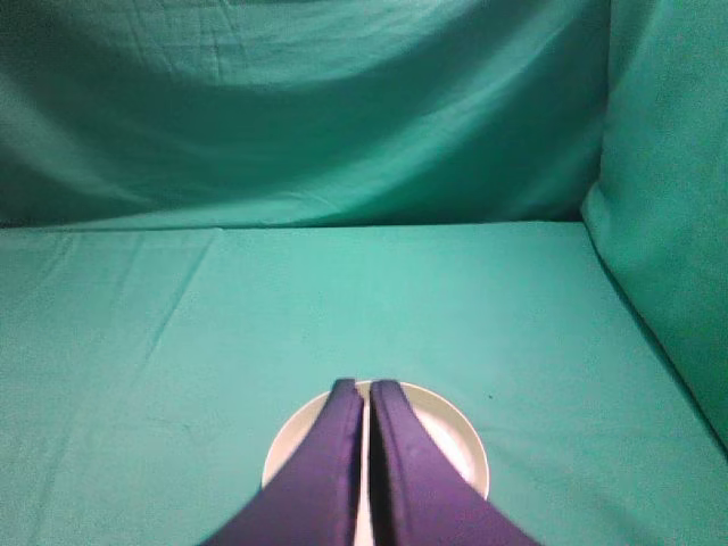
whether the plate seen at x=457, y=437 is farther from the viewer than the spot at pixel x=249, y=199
no
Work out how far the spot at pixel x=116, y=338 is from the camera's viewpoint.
65.8 cm
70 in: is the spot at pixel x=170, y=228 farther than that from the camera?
no
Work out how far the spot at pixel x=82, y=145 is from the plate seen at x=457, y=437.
66.2 cm
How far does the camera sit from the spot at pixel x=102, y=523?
46.5 cm
